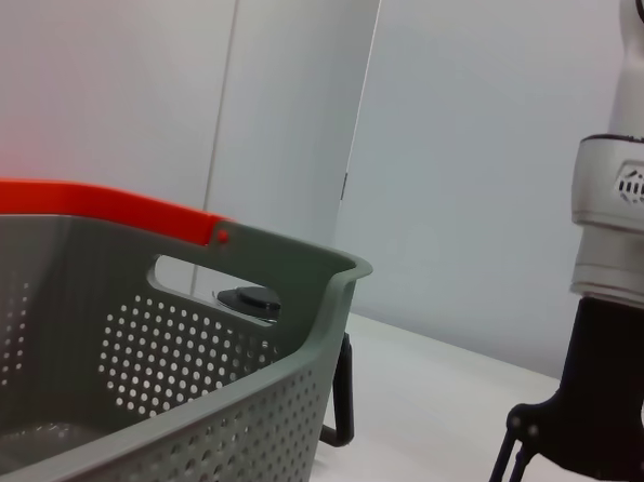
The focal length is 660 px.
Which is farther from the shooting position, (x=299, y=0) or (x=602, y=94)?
(x=602, y=94)

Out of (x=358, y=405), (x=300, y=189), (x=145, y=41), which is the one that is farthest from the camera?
(x=300, y=189)

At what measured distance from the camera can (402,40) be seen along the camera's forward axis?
0.97m

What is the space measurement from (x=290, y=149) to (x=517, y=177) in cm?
33.6

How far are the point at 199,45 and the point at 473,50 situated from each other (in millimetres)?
466

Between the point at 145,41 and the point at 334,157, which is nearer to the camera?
the point at 145,41

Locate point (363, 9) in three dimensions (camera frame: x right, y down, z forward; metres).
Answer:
(0.056, -0.319, 0.910)

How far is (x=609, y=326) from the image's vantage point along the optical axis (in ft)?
1.33

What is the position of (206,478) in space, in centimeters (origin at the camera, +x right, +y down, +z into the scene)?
(-4.7, 9.6, 26.6)

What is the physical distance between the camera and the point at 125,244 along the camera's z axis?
0.48 metres

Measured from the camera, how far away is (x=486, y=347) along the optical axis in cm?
97.7

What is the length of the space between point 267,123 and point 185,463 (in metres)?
0.55

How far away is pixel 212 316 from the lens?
0.46 metres

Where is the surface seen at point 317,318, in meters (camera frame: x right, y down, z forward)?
(-0.002, 0.039, 0.333)

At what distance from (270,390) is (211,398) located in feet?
0.18

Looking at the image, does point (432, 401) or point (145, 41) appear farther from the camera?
point (432, 401)

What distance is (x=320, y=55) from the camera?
83.0 cm

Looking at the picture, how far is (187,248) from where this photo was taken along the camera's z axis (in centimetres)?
46.7

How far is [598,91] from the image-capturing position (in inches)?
34.89

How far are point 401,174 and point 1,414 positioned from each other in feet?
2.19

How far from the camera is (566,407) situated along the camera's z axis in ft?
1.38

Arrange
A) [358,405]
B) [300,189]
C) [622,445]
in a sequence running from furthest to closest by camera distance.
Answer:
[300,189]
[358,405]
[622,445]

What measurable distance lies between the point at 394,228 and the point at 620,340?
2.020 feet
